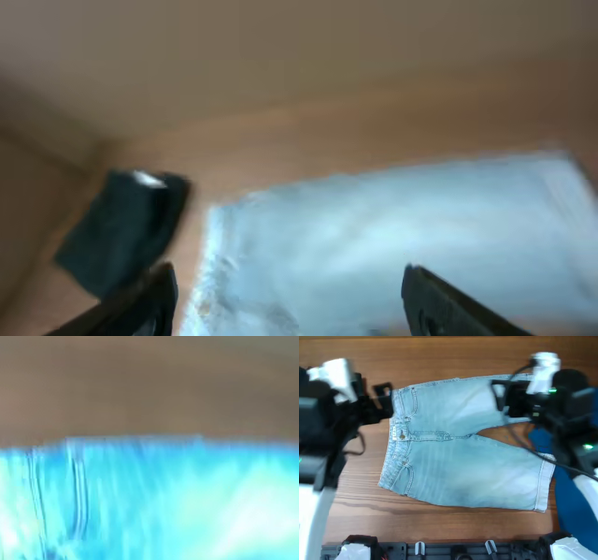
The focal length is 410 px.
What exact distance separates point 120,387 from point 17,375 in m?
0.128

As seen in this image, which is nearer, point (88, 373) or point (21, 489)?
point (21, 489)

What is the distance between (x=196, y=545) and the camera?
471 mm

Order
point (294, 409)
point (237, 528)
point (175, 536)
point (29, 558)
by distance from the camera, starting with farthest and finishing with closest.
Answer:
point (294, 409), point (237, 528), point (175, 536), point (29, 558)

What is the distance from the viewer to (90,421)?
495mm

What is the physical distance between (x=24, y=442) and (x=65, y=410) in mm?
64

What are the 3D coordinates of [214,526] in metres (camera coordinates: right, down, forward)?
(0.076, 0.091, 0.490)

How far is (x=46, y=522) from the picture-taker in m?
0.424

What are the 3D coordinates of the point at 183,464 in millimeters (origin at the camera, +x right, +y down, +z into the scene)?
(42, 19, 513)

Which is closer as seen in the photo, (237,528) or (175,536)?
(175,536)

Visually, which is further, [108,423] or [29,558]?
[108,423]

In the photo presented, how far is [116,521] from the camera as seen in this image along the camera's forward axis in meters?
0.450

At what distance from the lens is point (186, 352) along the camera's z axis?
60.3cm

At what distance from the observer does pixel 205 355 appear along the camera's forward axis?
2.014ft

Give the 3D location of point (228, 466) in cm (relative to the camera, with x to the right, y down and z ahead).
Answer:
(10.2, 2.3, 53.6)

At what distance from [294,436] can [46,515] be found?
1.222 feet

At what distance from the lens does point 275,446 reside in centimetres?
58.0

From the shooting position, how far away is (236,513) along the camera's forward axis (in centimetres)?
50.9

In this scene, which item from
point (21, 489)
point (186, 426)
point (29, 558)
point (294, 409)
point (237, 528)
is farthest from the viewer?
point (294, 409)

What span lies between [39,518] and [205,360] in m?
0.335

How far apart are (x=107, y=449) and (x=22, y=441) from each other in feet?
0.317

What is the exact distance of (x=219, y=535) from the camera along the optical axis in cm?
48.7

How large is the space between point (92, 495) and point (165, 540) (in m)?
0.093
